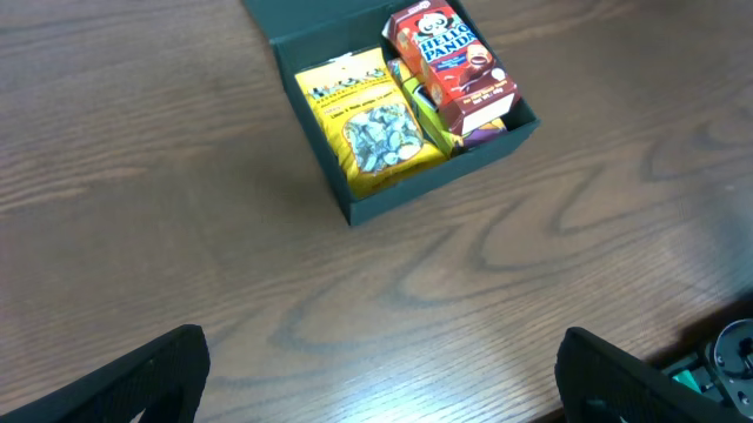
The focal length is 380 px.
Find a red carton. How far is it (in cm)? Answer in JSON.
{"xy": [472, 87], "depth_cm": 34.8}
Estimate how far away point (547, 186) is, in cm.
43.0
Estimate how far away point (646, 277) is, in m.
0.408
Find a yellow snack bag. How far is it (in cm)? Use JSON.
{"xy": [382, 150], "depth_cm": 39.0}
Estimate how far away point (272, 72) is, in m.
0.446
